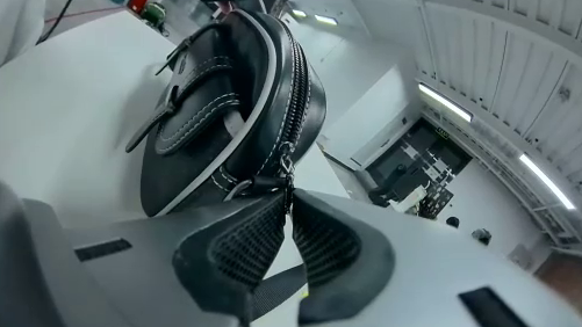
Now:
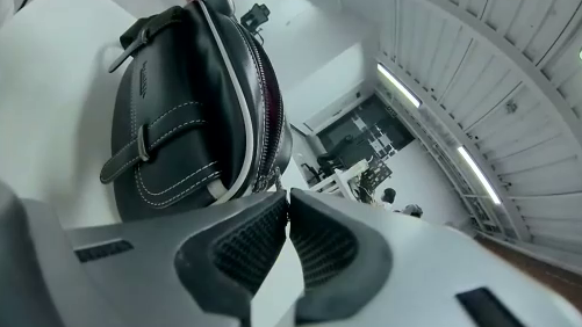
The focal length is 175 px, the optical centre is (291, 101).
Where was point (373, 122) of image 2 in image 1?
[425, 148]
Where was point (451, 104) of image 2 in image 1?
[503, 111]
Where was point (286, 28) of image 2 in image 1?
[321, 65]
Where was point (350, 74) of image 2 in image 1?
[392, 100]
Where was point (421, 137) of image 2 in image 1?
[478, 155]
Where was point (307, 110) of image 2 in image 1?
[352, 144]
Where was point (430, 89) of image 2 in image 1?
[478, 100]
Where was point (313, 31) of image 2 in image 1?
[347, 64]
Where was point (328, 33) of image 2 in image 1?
[362, 62]
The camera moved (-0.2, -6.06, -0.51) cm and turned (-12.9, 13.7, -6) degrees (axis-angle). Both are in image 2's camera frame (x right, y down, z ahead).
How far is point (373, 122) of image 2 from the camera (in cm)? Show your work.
Same point in image 1: (425, 148)
Lens distortion: too large to triangulate
Depth by eye ≈ 474.7 cm
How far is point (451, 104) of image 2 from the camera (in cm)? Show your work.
Same point in image 1: (503, 111)
Lens distortion: too large to triangulate
Depth by eye ≈ 241.2 cm
